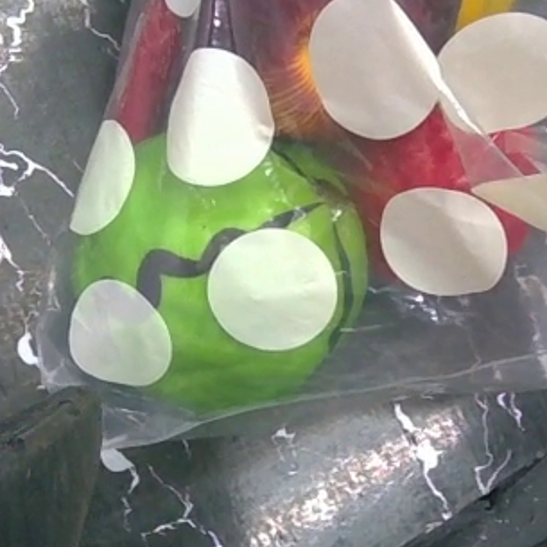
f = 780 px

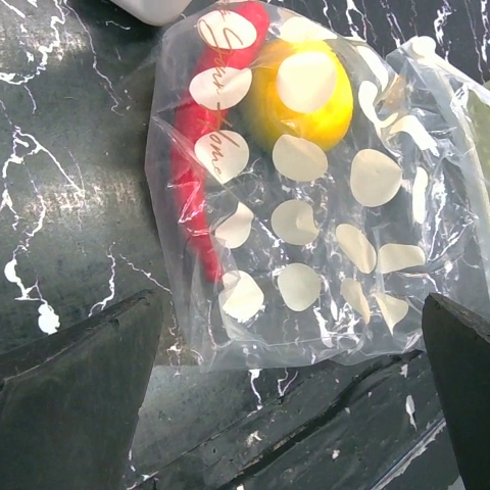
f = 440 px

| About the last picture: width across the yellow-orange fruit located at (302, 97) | 5.1 cm |
